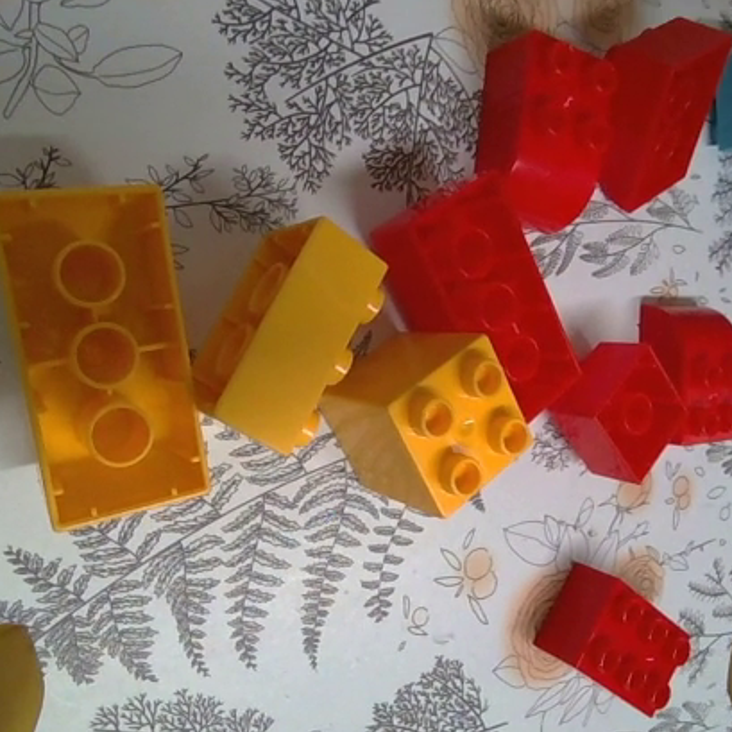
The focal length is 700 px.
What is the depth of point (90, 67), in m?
0.149
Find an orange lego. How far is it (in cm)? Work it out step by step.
Pixel: (276, 349)
Opposite edges: (238, 428), (344, 231)
Apparent span = √((344 - 238)² + (428 - 231)²) = 224 px
Physical span ≈ 4.7 cm
Distance from the camera = focal length × physical span / apparent span = 700 × 4.7 / 224 = 14.7 cm
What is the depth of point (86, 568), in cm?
15.8
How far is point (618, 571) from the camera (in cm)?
24.9
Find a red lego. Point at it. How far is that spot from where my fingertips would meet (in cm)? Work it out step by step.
Where the fingertips would meet: pixel (384, 651), depth ≈ 9.4 cm
Red lego: pixel (602, 629), depth ≈ 21.9 cm
Forward = object depth - fingertip depth = 21.9 - 9.4 = 12.5 cm
Right of the fingertips ≈ 7.1 cm
Down from the fingertips ≈ 3.9 cm
Distance = √(forward² + right² + down²) = √(12.5² + 7.1² + 3.9²) = 14.9 cm
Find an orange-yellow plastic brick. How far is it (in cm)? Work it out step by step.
Pixel: (81, 253)
Opposite edges: (71, 190), (129, 511)
Apparent span = √((129 - 71)² + (511 - 190)²) = 326 px
Physical span ≈ 6.3 cm
Distance from the camera = focal length × physical span / apparent span = 700 × 6.3 / 326 = 13.5 cm
